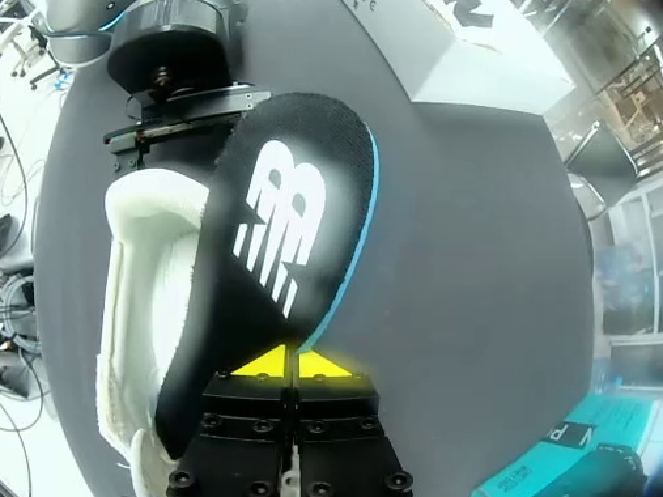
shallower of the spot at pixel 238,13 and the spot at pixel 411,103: The spot at pixel 238,13
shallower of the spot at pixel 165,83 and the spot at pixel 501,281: The spot at pixel 165,83
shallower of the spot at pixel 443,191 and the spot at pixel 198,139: The spot at pixel 198,139
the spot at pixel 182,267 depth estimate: 0.170 m
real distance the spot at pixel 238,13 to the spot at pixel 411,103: 0.190 m
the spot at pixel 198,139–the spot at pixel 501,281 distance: 0.314 m
